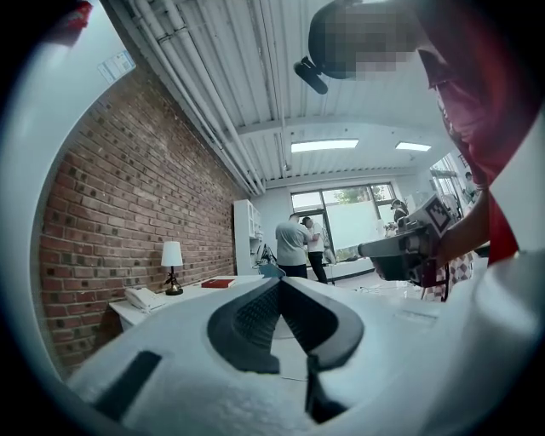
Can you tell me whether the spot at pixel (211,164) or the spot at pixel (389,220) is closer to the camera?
the spot at pixel (211,164)
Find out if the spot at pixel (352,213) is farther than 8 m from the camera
no
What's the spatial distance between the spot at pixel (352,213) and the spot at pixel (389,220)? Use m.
1.25 m
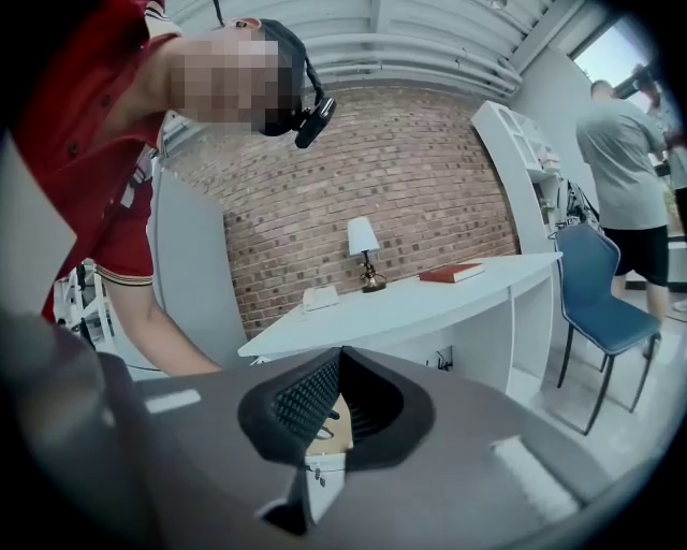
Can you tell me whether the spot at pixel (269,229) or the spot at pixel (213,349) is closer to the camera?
the spot at pixel (213,349)
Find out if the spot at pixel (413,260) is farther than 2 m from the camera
no
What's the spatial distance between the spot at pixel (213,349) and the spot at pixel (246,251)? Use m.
0.62 m
